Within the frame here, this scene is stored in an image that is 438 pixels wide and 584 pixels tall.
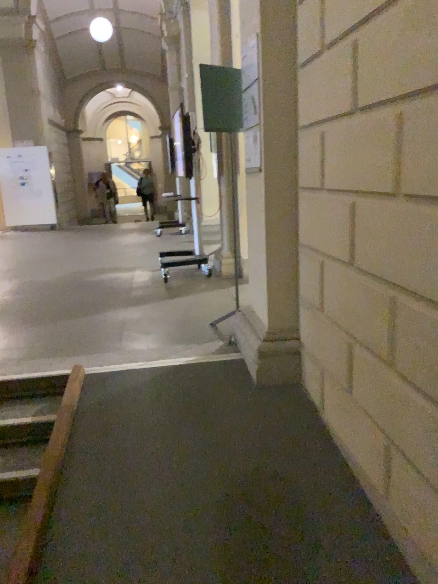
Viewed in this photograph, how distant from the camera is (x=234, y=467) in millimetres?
2104

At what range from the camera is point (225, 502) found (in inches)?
75.4

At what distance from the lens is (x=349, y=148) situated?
1.80 meters

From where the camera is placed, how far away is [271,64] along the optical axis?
244 centimetres

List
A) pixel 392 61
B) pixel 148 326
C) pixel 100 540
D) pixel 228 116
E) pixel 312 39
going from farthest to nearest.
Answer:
pixel 148 326
pixel 228 116
pixel 312 39
pixel 100 540
pixel 392 61

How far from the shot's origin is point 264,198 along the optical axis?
2586 millimetres

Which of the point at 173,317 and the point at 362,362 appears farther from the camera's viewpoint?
the point at 173,317

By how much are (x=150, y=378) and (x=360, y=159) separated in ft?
5.89

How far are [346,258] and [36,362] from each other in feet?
7.35

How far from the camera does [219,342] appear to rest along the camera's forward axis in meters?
3.41

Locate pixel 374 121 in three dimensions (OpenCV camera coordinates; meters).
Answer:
(0.51, -0.53, 1.58)

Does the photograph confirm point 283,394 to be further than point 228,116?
No

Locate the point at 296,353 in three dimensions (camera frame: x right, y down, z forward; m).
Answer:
(0.44, 0.38, 2.74)

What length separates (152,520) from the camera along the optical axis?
184cm

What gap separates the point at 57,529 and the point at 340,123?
1.86 meters

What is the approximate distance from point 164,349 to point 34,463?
112 cm

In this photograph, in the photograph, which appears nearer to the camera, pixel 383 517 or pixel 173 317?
pixel 383 517

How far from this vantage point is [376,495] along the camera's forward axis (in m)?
1.83

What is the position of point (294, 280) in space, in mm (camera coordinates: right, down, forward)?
(415, -27, 2660)

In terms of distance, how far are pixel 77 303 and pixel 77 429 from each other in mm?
2331

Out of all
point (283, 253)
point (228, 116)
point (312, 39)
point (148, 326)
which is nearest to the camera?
point (312, 39)

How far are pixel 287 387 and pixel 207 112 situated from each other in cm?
188

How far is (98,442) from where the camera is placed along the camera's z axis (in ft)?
7.55
